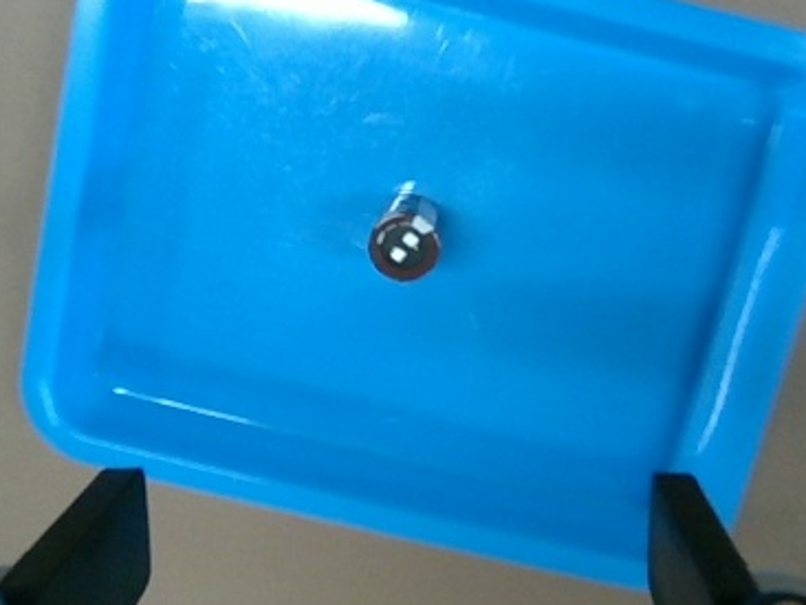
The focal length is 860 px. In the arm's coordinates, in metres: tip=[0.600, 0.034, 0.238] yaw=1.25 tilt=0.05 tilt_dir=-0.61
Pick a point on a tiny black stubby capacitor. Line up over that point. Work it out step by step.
Tiny black stubby capacitor: at (404, 245)
Spot straight below the gripper: (438, 260)
Error right in the picture ~ -0.013 m
Error up in the picture ~ 0.016 m
Picture right, in the arm's axes = (cos(yaw), sin(yaw)) = (cos(1.25), sin(1.25)) = (0.315, 0.949)
Picture up, in the arm's axes = (-sin(yaw), cos(yaw)) = (-0.949, 0.315)
Move = error right * picture right + error up * picture up = -0.013 * (0.315, 0.949) + 0.016 * (-0.949, 0.315) = (-0.019, -0.007) m
Goal = tip + move = (0.600, 0.034) + (-0.019, -0.007) = (0.581, 0.027) m
Length of the move = sqrt((-0.019)**2 + (-0.007)**2) = 0.02025 m
Lined up before moving (within 0.02 m)? 0.02025 >= 0.02, so no
